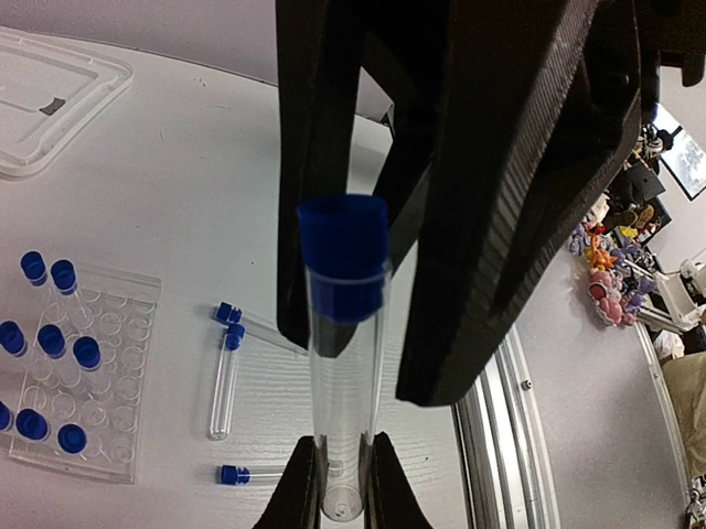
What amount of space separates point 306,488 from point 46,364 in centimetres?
22.7

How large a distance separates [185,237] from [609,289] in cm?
62.4

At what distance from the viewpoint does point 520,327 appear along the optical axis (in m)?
0.407

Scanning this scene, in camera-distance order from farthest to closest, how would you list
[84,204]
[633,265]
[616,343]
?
[633,265], [616,343], [84,204]

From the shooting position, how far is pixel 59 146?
0.913 feet

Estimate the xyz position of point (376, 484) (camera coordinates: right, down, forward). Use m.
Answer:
(0.007, 0.047, 0.068)

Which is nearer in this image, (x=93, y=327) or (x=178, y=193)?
(x=93, y=327)

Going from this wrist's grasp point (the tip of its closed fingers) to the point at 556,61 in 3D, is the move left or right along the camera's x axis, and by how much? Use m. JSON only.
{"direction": "right", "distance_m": 0.025}

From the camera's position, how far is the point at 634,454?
379mm

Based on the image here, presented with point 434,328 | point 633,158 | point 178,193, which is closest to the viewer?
point 434,328

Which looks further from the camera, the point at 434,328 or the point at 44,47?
the point at 44,47

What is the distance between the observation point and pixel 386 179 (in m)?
0.091

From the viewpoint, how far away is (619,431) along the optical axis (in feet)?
1.277

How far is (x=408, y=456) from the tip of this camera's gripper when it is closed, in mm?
211

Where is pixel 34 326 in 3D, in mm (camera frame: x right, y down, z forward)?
(-214, 48, 198)

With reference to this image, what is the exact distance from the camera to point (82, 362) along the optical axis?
139mm

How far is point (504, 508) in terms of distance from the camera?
0.852 feet

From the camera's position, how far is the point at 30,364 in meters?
0.183

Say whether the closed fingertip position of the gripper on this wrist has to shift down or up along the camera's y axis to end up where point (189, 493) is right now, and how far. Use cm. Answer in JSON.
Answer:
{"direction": "down", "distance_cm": 9.4}

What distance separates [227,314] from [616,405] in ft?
1.751

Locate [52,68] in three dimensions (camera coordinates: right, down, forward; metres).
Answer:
(-0.358, -0.234, 0.326)

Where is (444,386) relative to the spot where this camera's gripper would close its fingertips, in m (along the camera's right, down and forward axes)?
(0.014, -0.035, -0.044)

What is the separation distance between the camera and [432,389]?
0.158 feet

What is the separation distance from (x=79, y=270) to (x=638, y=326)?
890mm

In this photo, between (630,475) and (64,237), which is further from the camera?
(630,475)

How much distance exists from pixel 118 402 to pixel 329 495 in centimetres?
19.5

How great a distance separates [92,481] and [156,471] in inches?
1.70
